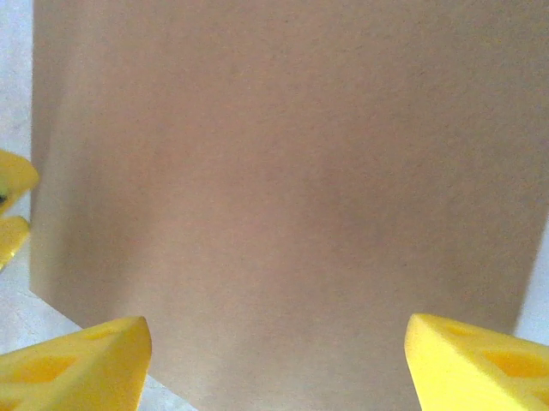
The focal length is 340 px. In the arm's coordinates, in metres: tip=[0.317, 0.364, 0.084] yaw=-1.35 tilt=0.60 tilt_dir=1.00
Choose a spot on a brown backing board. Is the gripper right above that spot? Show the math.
Brown backing board: pixel (283, 177)
Where the gripper would land: (340, 275)
Error right in the image ≈ -0.026 m
Error up in the image ≈ 0.046 m
Image right, in the arm's axes = (cos(yaw), sin(yaw)) = (cos(-1.35), sin(-1.35)) = (0.219, -0.976)
Image up, in the arm's axes = (-sin(yaw), cos(yaw)) = (0.976, 0.219)
Move = error right × image right + error up × image up = -0.026 × (0.219, -0.976) + 0.046 × (0.976, 0.219) = (0.039, 0.035) m
Target = tip + move = (0.317, 0.364) + (0.039, 0.035) = (0.356, 0.399) m
Distance to move = √(0.039² + 0.035²) = 0.052 m
Lined up (within 0.02 m)? 0.052 ≥ 0.02, so no
